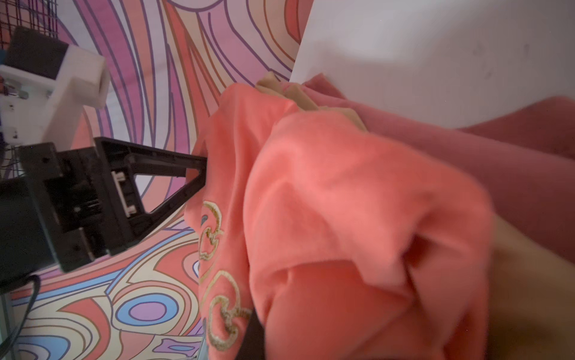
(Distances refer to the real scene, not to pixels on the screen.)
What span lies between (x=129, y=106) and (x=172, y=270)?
31.2 centimetres

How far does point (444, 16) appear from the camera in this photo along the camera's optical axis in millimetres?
114

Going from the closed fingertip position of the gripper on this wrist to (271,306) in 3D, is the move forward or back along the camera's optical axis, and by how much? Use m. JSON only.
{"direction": "back", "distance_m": 0.020}

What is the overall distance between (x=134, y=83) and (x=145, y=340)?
1.777ft

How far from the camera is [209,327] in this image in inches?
4.22

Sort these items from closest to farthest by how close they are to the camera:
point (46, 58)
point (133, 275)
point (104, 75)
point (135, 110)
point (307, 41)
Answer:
1. point (46, 58)
2. point (104, 75)
3. point (307, 41)
4. point (135, 110)
5. point (133, 275)

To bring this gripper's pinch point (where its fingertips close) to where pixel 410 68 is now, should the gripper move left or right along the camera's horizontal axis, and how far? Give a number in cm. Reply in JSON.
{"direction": "right", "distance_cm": 8.6}

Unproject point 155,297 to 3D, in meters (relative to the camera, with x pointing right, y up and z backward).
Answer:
(-0.268, -0.244, -0.442)

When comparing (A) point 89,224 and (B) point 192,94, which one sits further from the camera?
(B) point 192,94

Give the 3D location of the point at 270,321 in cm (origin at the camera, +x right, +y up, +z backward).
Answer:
(-0.2, -4.5, -6.8)

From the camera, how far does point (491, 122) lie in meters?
0.085

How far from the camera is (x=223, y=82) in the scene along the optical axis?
333mm

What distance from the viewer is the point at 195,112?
13.23 inches

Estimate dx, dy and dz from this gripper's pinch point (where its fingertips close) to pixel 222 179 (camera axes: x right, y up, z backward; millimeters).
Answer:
(-43, 50, -66)

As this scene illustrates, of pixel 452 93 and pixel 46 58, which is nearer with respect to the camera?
pixel 452 93

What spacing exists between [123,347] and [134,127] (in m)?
0.492

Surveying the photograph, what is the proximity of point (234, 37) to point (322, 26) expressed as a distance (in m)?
0.146

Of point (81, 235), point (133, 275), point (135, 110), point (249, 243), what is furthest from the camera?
point (133, 275)

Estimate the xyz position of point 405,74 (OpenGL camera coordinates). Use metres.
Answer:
(0.083, 0.063, -0.131)

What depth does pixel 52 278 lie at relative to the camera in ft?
1.184

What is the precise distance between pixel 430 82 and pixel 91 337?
0.693m

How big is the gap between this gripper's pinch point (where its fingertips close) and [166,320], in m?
0.536

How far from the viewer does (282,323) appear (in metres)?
0.066

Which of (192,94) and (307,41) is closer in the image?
(307,41)

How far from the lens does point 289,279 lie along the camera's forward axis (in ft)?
0.244

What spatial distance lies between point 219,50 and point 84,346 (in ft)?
2.080

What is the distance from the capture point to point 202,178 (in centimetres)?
18.3
